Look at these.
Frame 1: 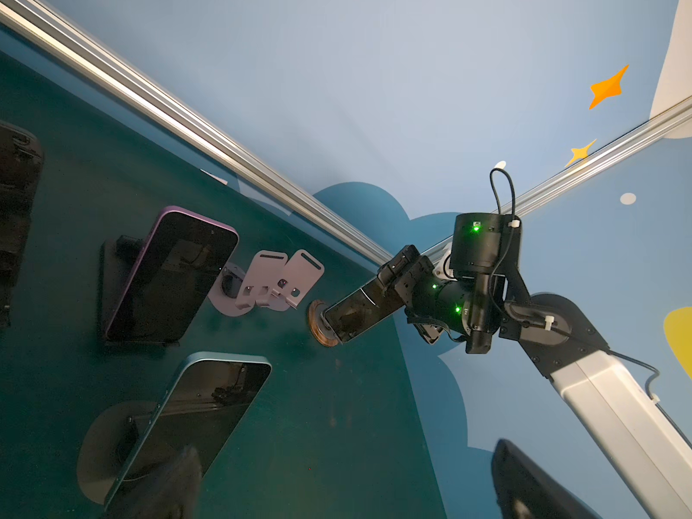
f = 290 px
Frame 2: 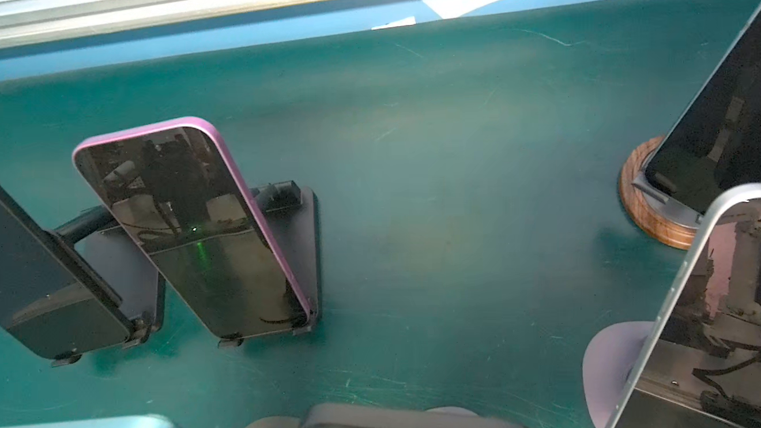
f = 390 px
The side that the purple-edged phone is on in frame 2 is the left.
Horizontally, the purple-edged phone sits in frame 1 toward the left.
